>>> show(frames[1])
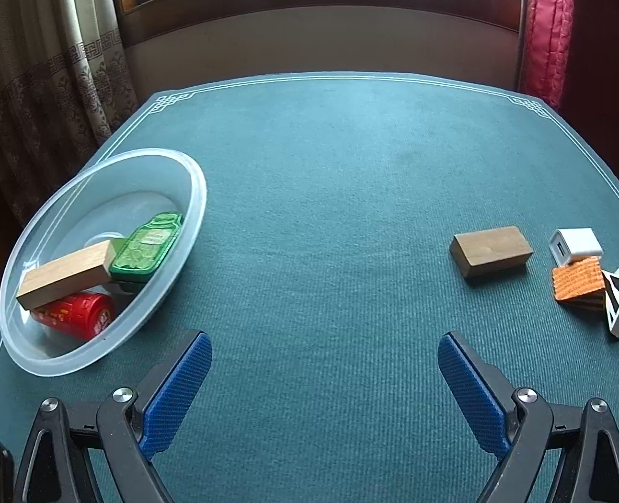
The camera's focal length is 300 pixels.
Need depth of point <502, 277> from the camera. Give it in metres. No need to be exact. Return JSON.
{"estimate_m": 0.17}

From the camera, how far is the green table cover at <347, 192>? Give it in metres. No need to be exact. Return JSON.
{"estimate_m": 0.23}

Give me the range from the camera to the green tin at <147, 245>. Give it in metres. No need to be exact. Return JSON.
{"estimate_m": 0.17}

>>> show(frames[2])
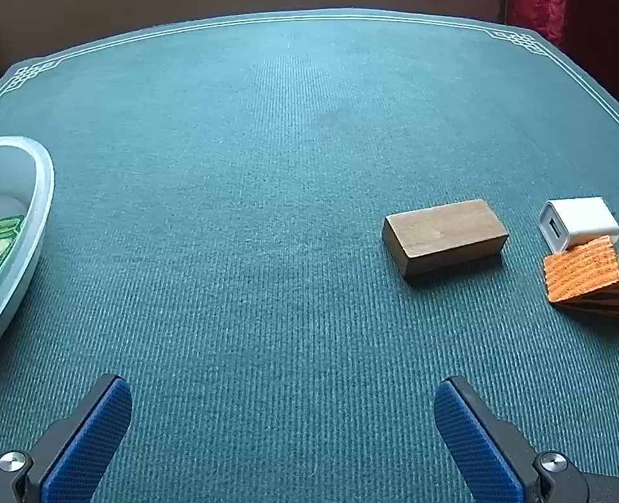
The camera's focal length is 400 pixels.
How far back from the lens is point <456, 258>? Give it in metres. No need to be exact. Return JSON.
{"estimate_m": 0.18}

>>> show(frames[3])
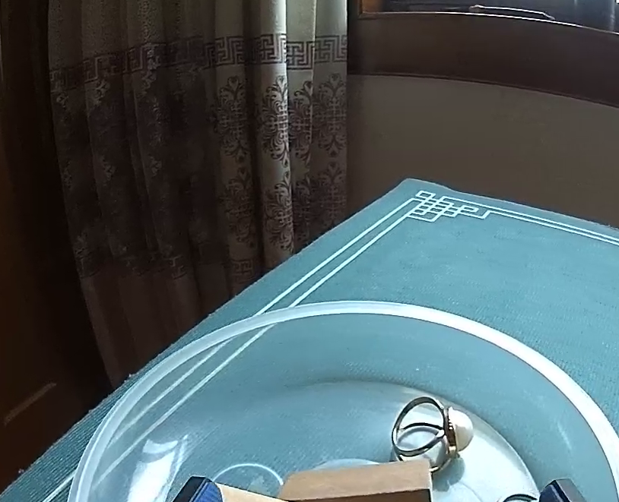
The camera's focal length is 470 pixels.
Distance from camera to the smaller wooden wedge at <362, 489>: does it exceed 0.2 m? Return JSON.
{"estimate": false}

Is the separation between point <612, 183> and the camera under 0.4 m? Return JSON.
{"estimate": false}

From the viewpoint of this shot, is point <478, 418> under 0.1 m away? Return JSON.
{"estimate": false}

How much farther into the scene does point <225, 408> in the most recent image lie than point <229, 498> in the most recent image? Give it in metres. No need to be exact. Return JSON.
{"estimate_m": 0.09}

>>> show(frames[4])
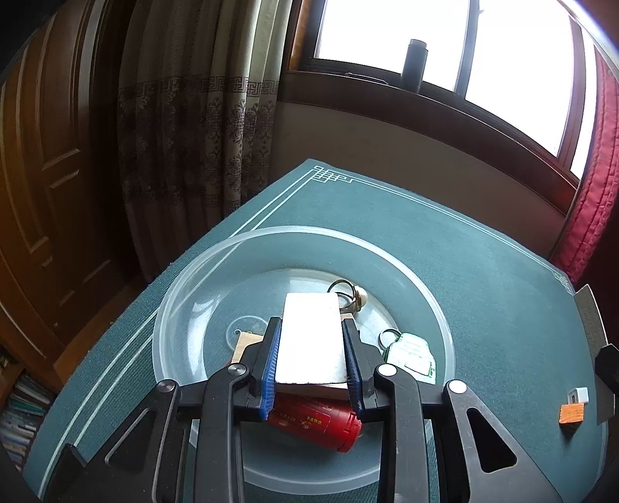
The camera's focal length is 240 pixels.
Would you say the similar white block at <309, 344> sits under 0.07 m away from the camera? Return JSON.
{"estimate": false}

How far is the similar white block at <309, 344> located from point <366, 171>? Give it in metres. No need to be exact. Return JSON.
{"estimate_m": 0.68}

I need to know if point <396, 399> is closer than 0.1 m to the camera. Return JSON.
{"estimate": true}

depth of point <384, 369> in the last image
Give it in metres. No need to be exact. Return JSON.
{"estimate_m": 0.08}

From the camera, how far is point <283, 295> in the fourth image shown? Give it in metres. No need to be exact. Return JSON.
{"estimate_m": 0.22}

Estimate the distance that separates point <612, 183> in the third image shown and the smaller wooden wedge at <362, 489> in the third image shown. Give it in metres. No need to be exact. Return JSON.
{"estimate_m": 0.63}

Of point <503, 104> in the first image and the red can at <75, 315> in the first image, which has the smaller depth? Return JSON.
{"estimate": "red can at <75, 315> in the first image"}

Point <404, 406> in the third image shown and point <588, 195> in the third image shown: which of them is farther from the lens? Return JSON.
{"estimate": "point <588, 195> in the third image shown"}

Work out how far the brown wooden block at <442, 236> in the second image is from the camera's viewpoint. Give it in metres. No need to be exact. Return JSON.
{"estimate_m": 0.18}

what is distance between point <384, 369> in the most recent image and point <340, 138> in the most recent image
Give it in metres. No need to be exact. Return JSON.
{"estimate_m": 0.71}

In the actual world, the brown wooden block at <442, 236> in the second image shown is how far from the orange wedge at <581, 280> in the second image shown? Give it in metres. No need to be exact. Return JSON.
{"estimate_m": 0.08}

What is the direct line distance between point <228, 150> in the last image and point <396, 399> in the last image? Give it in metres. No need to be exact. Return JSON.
{"estimate_m": 0.72}

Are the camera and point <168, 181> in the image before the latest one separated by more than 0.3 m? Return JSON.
{"estimate": true}

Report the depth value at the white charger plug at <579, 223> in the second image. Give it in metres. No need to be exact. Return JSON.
{"estimate_m": 0.17}

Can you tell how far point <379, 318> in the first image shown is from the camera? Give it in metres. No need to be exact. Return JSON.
{"estimate_m": 0.16}

